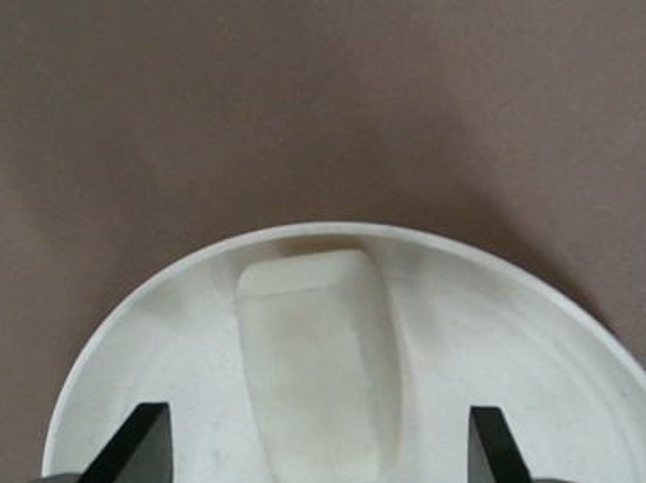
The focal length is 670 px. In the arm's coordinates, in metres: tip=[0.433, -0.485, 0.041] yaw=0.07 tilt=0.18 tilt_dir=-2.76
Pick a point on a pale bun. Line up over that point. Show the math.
Pale bun: at (319, 366)
Where the gripper would land: (328, 436)
Error right in the picture ≈ -0.002 m
Error up in the picture ≈ 0.020 m
Picture right, in the arm's axes = (cos(yaw), sin(yaw)) = (cos(0.07), sin(0.07)) = (0.998, 0.070)
Picture up, in the arm's axes = (-sin(yaw), cos(yaw)) = (-0.070, 0.998)
Move = error right · picture right + error up · picture up = -0.002 · (0.998, 0.070) + 0.020 · (-0.070, 0.998) = (-0.003, 0.020) m
Target = tip + move = (0.433, -0.485) + (-0.003, 0.020) = (0.430, -0.465) m
Length of the move = √((-0.003)² + 0.020²) = 0.02022 m
Lined up to begin with (within 0.02 m)? 0.02022 ≥ 0.02, so no
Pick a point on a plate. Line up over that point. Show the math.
Plate: at (546, 347)
Where the gripper would land: (328, 436)
Error right in the picture ≈ 0.057 m
Error up in the picture ≈ 0.019 m
Picture right, in the arm's axes = (cos(yaw), sin(yaw)) = (cos(0.07), sin(0.07)) = (0.998, 0.070)
Picture up, in the arm's axes = (-sin(yaw), cos(yaw)) = (-0.070, 0.998)
Move = error right · picture right + error up · picture up = 0.057 · (0.998, 0.070) + 0.019 · (-0.070, 0.998) = (0.056, 0.023) m
Target = tip + move = (0.433, -0.485) + (0.056, 0.023) = (0.489, -0.462) m
Length of the move = √(0.056² + 0.023²) = 0.061 m
Lined up to begin with (within 0.02 m)? 0.061 ≥ 0.02, so no
